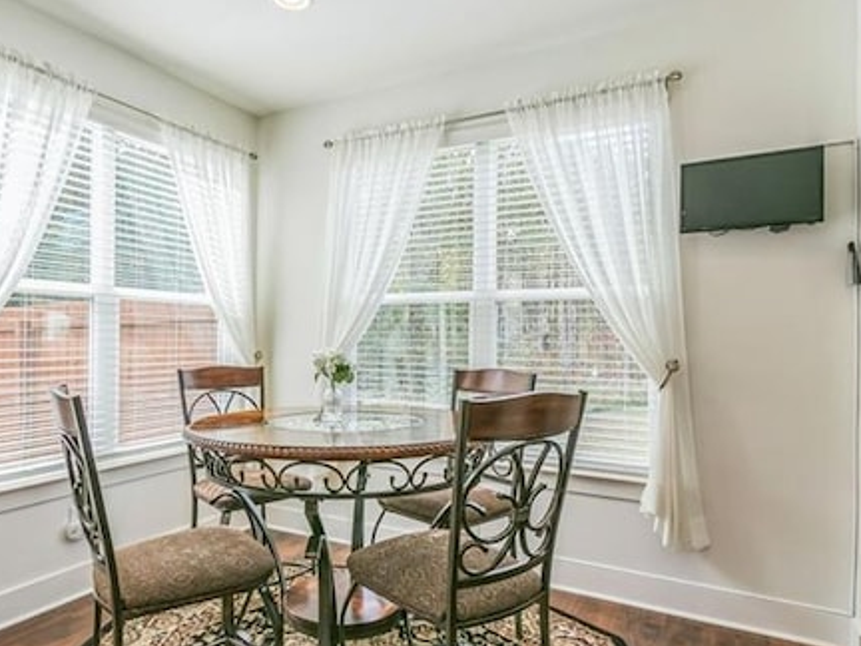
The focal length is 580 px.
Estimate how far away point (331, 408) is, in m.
2.414
